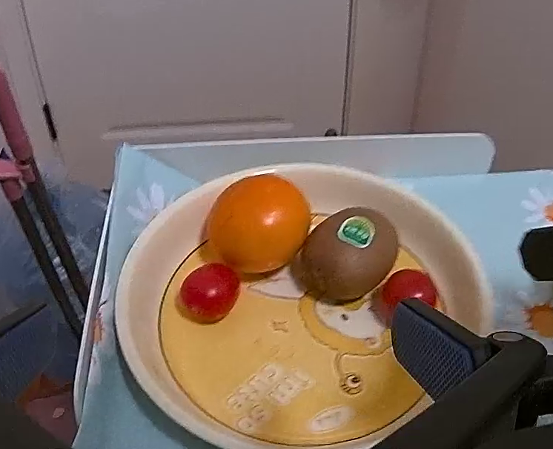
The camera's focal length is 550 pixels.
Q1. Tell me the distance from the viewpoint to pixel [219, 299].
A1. about 29.7 cm

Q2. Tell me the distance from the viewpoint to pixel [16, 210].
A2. about 51.9 cm

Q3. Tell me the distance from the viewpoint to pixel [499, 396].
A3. about 7.8 cm

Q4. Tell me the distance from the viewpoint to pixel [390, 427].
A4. about 25.5 cm

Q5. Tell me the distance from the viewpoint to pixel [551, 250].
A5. about 17.7 cm

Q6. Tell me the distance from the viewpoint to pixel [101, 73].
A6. about 125.8 cm

